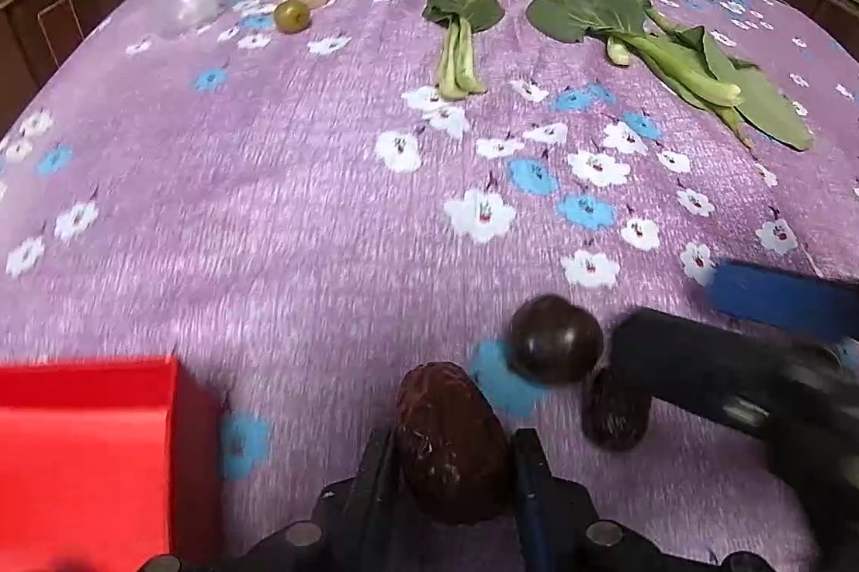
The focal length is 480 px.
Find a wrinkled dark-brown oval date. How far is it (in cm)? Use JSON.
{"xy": [449, 435], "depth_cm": 11.1}
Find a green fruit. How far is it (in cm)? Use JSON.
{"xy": [290, 15], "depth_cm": 24.2}
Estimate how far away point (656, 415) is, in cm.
14.3
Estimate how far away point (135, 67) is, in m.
0.24
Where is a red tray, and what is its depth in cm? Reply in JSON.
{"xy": [83, 470], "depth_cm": 11.5}
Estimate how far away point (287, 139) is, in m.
0.20
